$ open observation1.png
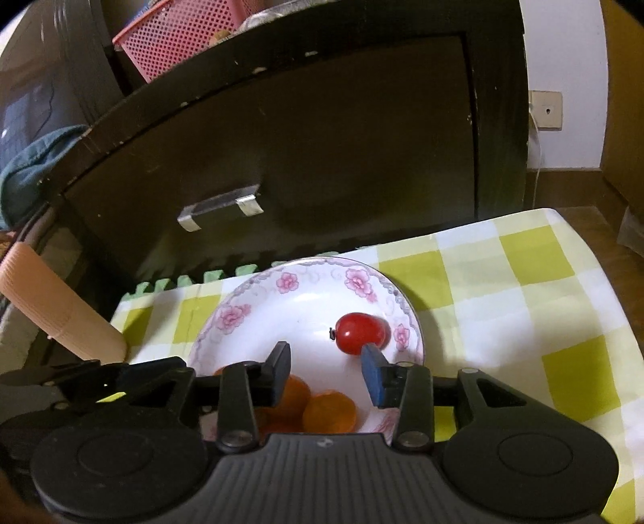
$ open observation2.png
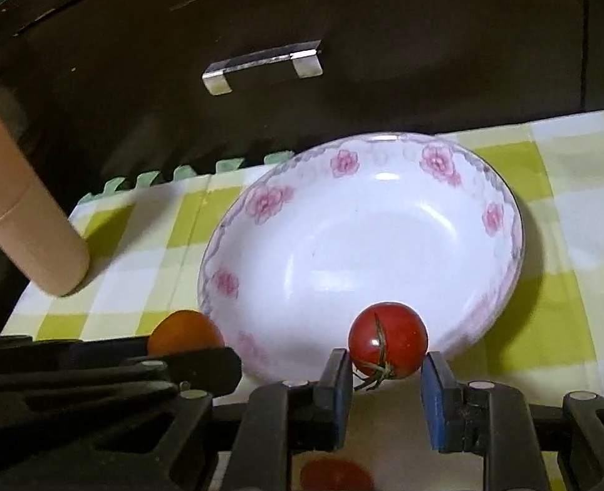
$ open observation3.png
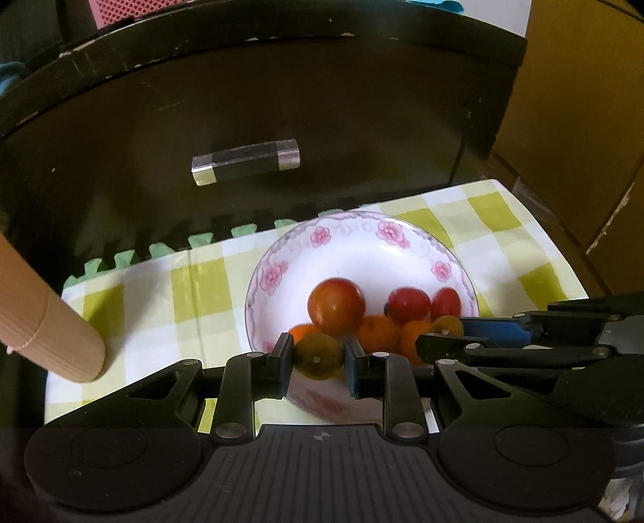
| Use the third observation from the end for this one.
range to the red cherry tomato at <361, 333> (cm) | 19.8 |
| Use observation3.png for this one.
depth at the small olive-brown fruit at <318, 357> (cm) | 13.9 |
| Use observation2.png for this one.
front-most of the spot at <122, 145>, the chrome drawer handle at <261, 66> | chrome drawer handle at <261, 66> |
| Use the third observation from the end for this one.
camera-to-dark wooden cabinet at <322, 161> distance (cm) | 22.4 |
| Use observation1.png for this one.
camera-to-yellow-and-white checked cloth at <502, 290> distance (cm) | 20.2 |
